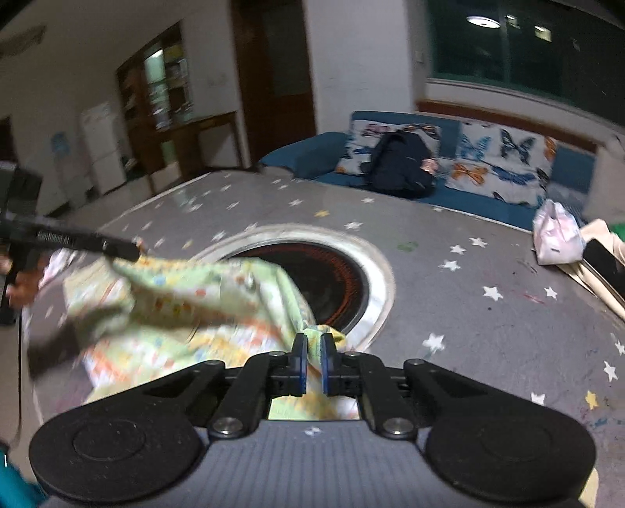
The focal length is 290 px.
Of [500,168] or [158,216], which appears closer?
[158,216]

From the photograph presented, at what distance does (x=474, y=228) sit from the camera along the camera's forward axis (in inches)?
17.49

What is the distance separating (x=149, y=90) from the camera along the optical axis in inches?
137.02

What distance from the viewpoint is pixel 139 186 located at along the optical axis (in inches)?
141.28

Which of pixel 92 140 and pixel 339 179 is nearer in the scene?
pixel 339 179

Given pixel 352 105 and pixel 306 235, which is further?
pixel 352 105

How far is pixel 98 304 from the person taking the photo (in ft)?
1.158

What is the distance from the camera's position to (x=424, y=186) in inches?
50.67

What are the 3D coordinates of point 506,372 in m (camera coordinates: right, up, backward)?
(0.186, -0.098, -0.220)

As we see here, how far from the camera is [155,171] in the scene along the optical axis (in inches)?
156.99

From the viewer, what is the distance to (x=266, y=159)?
60.76 inches

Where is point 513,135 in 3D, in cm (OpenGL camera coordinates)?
(113.6, 76.0, -121.9)

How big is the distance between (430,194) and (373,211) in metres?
1.042

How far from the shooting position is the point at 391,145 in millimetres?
1373

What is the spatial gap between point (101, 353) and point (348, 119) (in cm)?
219.4

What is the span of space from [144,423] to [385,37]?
2.219m

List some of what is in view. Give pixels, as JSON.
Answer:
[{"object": "dark tablet", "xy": [605, 266]}]

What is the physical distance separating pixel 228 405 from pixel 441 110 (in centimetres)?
224.3
